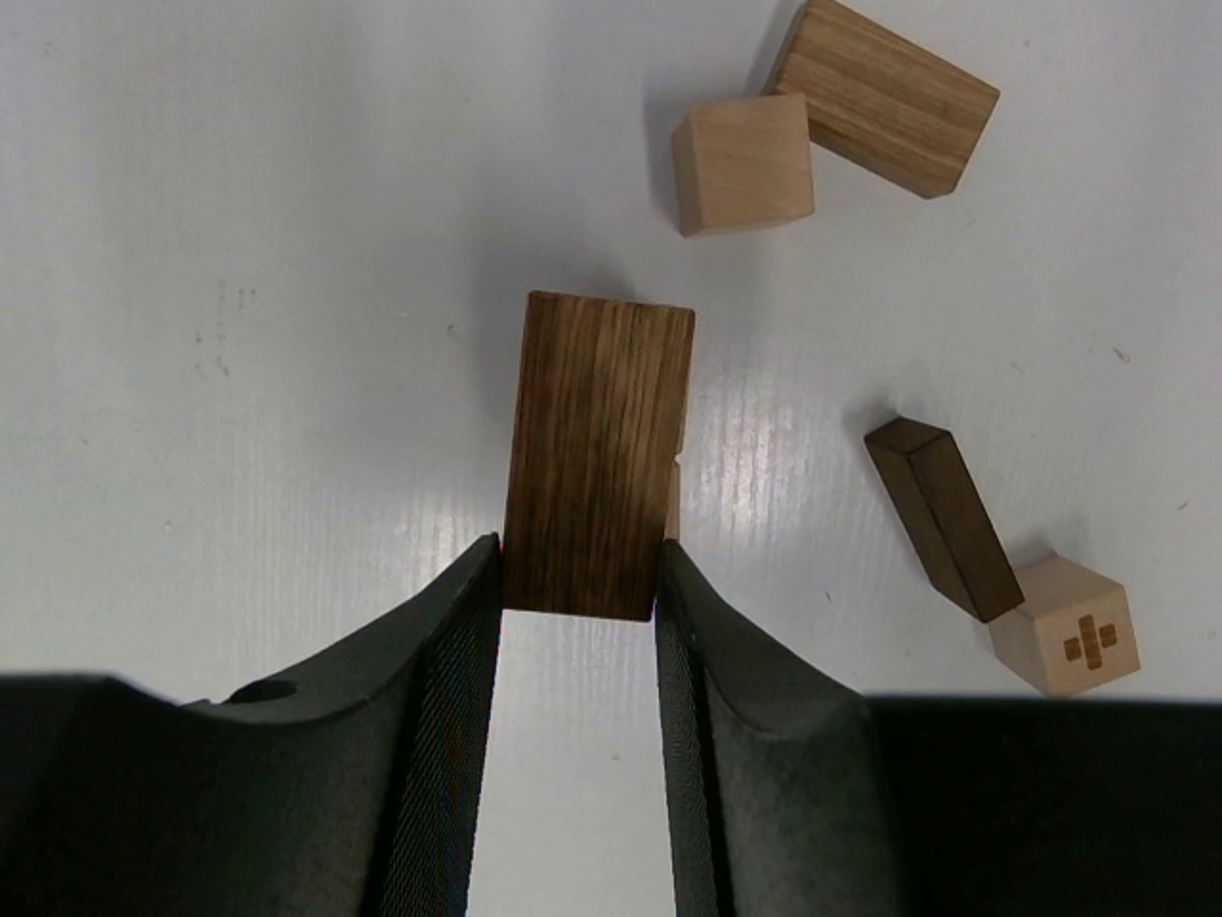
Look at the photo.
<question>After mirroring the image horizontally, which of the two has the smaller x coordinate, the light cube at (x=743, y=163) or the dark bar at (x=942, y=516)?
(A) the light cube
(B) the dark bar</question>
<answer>(B)</answer>
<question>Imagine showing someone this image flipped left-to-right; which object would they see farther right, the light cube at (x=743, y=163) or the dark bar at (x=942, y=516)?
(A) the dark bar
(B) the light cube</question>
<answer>(B)</answer>
